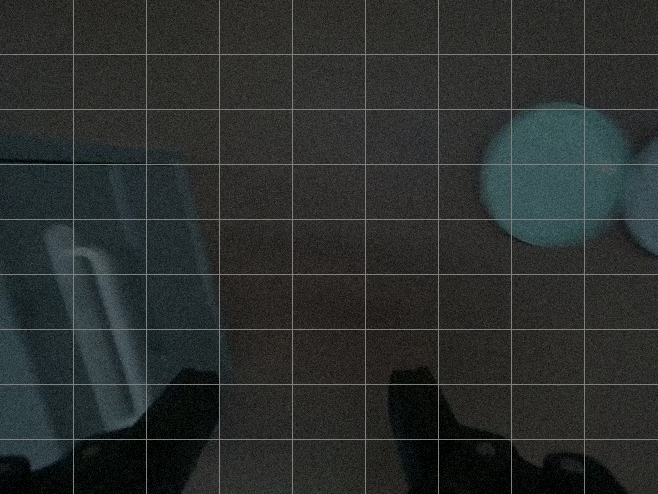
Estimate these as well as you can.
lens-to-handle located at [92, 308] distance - 34.6 centimetres
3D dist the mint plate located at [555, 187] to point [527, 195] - 3.8 centimetres
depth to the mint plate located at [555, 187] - 53.7 centimetres
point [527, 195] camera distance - 54.2 centimetres
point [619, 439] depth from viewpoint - 60.0 centimetres
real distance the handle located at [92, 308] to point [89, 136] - 34.1 centimetres
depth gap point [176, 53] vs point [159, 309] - 7.9 centimetres
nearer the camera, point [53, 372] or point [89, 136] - point [53, 372]
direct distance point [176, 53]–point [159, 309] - 34.8 centimetres
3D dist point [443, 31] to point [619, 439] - 64.8 centimetres
